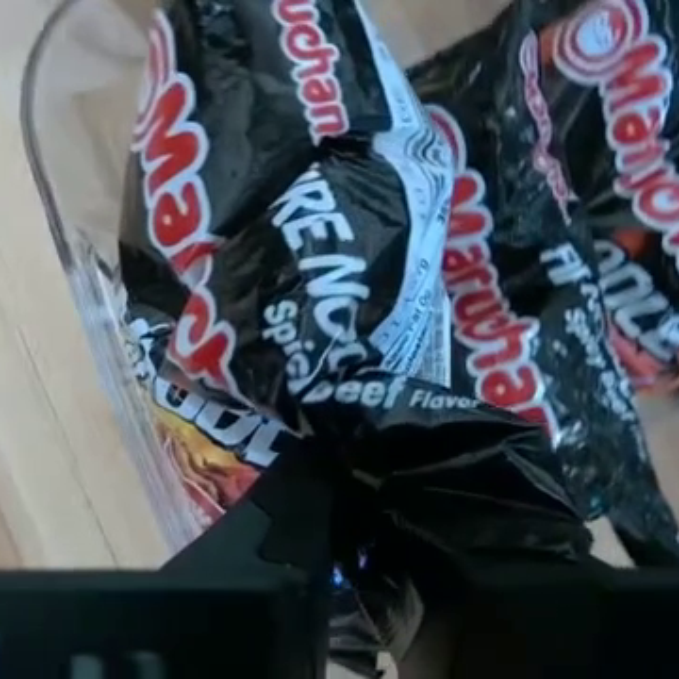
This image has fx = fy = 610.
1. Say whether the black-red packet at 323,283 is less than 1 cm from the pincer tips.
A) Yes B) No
B
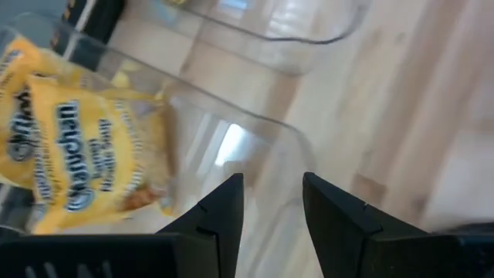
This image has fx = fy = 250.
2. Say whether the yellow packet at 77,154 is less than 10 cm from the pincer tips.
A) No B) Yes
A
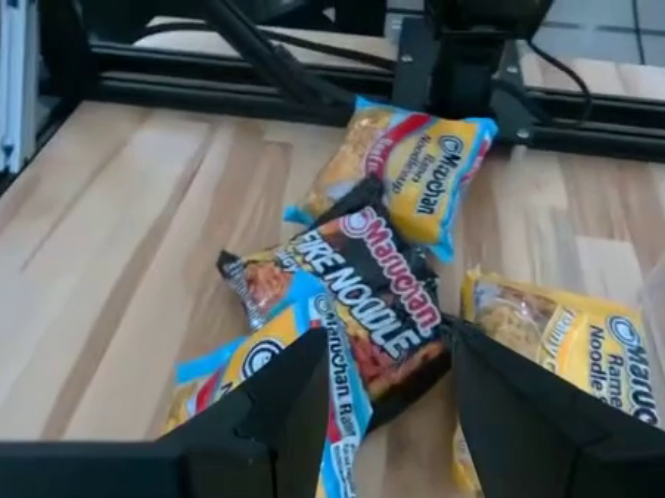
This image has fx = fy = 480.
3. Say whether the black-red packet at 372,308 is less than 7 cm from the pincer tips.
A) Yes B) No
B
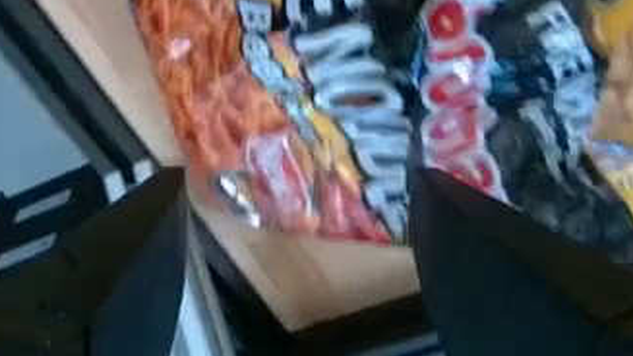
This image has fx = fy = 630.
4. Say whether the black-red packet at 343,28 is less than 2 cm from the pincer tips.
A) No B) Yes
A
